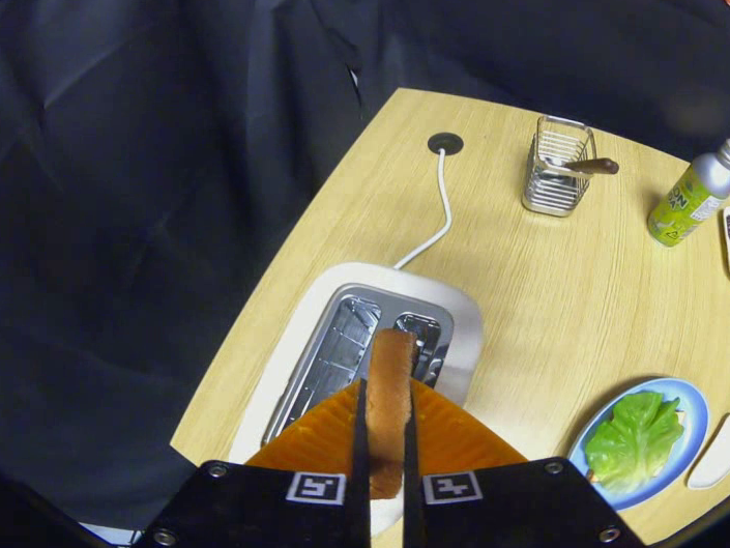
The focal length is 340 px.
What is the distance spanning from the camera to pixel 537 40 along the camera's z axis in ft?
1.413

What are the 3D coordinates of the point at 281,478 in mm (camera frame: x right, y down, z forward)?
(-22, 60, 70)

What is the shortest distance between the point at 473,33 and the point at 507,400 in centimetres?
75.6

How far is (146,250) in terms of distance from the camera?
0.597m

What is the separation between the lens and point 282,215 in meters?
0.959

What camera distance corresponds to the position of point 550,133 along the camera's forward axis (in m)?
0.354

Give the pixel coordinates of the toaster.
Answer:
(362, 343)

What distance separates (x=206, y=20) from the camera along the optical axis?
1.542 feet

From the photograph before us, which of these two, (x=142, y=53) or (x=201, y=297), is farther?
(x=201, y=297)

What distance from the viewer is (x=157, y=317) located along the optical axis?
0.635 m

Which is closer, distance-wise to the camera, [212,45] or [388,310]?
[388,310]

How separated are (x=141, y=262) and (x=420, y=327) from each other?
628mm

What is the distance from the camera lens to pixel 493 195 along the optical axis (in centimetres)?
43.5

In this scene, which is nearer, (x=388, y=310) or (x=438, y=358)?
(x=438, y=358)

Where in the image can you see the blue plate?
[694,422]

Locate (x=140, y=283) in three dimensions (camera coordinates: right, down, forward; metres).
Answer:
(-0.465, 0.032, 0.593)

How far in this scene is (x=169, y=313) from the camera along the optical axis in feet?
2.172

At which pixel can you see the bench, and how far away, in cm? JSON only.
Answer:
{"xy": [544, 276], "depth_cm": 37.0}

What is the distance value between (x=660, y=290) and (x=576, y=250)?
138 millimetres

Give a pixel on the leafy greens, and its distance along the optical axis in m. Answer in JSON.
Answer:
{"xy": [636, 438], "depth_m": 0.222}

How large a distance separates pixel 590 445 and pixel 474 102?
25.30 inches
